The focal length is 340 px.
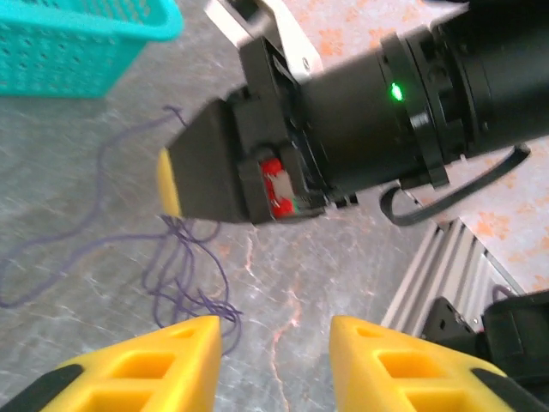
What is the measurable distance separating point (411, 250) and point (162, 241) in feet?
1.133

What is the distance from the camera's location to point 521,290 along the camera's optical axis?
578 mm

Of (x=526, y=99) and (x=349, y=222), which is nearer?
(x=526, y=99)

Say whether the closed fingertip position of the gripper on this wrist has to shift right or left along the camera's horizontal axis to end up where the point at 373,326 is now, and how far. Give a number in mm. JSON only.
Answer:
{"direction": "right", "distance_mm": 24}

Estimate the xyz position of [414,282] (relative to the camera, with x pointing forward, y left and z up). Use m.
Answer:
(0.437, -0.188, -0.099)

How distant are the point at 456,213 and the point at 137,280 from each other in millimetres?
554

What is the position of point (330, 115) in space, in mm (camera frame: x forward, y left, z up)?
(129, -23, 35)

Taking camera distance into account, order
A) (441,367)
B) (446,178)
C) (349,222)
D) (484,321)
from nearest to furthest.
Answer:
(441,367), (446,178), (484,321), (349,222)

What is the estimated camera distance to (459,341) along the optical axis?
338 millimetres

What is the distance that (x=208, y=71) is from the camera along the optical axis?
42.5 cm

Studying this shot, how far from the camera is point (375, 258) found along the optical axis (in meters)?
0.417

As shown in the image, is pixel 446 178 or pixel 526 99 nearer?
pixel 526 99

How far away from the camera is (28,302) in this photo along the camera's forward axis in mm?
209

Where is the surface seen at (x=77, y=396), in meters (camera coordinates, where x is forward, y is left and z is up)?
(0.056, 0.032, -0.032)

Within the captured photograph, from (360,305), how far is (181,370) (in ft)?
1.079

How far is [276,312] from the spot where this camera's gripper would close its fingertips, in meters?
0.217

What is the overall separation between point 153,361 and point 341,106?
0.104 meters

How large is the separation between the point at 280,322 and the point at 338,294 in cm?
8.3

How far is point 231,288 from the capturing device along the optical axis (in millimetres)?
290

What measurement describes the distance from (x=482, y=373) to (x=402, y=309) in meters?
0.368

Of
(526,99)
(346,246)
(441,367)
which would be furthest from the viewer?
(346,246)

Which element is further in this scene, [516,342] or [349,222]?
[349,222]

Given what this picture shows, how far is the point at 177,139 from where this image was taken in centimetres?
16.0

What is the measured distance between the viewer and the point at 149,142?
1.053ft

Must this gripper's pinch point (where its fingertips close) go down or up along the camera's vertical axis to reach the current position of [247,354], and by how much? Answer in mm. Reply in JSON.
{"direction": "down", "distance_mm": 83}

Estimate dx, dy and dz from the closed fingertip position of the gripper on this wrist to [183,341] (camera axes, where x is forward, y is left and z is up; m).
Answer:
(-0.019, 0.021, 0.005)

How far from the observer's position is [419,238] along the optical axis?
0.497 metres
